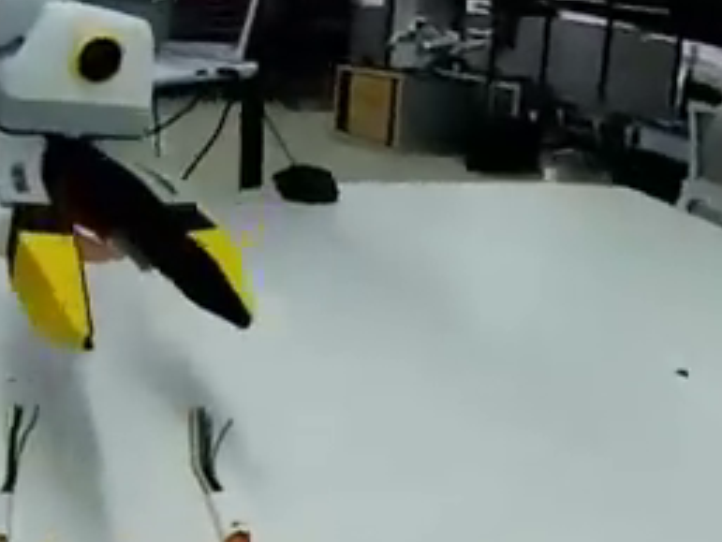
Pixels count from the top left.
**Find the depth of the desk located at x=608, y=478. Measure in centimeters. Leave out the unit.**
27.7

**Find the depth of the point at x=155, y=318. Measure in centimeters. Leave out the unit.**
38.4

**Find the depth of the point at x=299, y=481. Measure in centimeters. Leave out the unit.**
25.4

**Find the depth of the point at x=389, y=49. Measure in centimeters. Leave out the unit.**
559.7

